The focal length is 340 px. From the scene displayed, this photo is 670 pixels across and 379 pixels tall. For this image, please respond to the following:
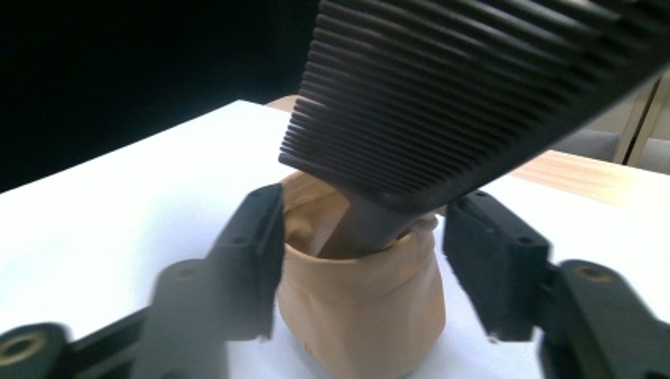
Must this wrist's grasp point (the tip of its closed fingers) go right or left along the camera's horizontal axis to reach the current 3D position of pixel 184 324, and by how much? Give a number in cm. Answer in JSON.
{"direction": "left", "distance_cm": 3.5}

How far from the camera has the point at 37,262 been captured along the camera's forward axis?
0.266 m

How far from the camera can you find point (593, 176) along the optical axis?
30.2 cm

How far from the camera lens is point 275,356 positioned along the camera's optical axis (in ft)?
0.579

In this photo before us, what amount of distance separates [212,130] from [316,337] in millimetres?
370

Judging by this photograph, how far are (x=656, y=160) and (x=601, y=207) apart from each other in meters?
1.238

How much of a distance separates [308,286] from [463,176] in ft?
0.281

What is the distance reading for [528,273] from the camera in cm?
6.8

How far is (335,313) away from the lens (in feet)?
0.427

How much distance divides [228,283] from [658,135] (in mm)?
1463

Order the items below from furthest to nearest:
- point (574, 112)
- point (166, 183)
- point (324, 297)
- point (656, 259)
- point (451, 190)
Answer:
point (166, 183)
point (656, 259)
point (324, 297)
point (451, 190)
point (574, 112)

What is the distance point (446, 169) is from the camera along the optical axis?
6.2 centimetres

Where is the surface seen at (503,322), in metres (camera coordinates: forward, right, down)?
(0.070, 0.035, 0.027)

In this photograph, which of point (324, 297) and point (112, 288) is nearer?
point (324, 297)

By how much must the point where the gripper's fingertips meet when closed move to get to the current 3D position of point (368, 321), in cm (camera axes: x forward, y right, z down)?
(1.9, 0.4, 4.4)

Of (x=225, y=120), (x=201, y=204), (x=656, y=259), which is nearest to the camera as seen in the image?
(x=656, y=259)

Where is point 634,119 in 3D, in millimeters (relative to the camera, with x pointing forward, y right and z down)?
(1100, 969, -225)

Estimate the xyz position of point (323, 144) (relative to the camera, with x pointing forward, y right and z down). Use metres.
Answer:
(0.070, -0.002, -0.009)

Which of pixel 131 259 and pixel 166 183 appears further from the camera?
pixel 166 183

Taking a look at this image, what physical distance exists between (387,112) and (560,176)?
1.037ft

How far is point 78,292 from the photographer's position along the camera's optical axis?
232 millimetres

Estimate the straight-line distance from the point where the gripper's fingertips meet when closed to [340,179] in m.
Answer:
0.038

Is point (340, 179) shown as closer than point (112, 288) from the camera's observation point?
Yes

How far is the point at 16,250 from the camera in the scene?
28.4 centimetres

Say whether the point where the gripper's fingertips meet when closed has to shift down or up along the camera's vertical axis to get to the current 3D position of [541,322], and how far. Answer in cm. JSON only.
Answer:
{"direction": "down", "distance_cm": 2.0}

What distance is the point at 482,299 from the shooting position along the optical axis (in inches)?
3.00

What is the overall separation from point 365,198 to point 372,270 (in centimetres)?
5.1
